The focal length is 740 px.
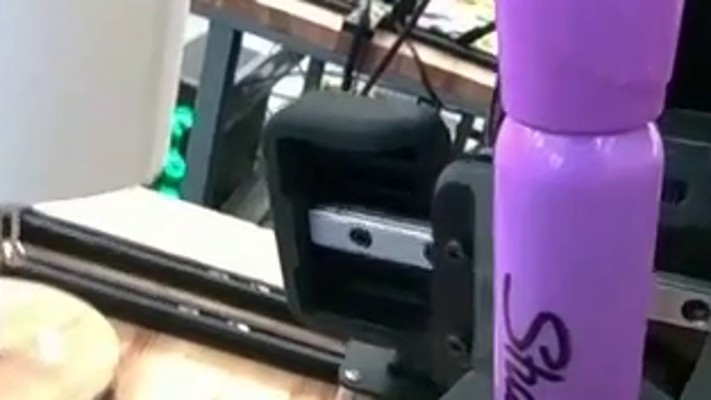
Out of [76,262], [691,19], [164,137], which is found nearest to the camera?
[691,19]

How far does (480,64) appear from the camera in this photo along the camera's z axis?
5.025 ft

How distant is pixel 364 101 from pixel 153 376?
38.3 centimetres

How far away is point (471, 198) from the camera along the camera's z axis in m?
0.15

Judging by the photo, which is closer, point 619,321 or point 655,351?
point 619,321

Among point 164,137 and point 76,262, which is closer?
point 164,137

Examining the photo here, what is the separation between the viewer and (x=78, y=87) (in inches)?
12.98

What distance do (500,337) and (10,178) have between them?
0.980ft

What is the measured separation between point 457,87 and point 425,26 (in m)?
0.17

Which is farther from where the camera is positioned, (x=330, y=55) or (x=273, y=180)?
(x=330, y=55)

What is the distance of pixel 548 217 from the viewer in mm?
72

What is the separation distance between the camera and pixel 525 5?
6.9 centimetres

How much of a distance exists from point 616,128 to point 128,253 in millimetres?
570

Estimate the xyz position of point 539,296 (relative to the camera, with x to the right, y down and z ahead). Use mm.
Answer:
(19, 10, 75)

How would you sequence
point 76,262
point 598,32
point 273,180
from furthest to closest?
point 76,262
point 273,180
point 598,32

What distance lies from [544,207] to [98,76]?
29.1 centimetres

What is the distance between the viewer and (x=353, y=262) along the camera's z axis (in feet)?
0.64

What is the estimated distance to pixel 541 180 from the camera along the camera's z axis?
0.234 ft

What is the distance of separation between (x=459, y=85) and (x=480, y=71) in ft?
0.20

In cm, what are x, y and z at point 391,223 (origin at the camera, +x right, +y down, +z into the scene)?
(0.9, 0.6, 17.7)

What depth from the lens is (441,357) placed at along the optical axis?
170 mm

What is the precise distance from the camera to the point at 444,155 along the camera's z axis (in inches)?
6.93

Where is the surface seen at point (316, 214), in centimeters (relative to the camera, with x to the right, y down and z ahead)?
(-0.8, 0.4, 18.6)
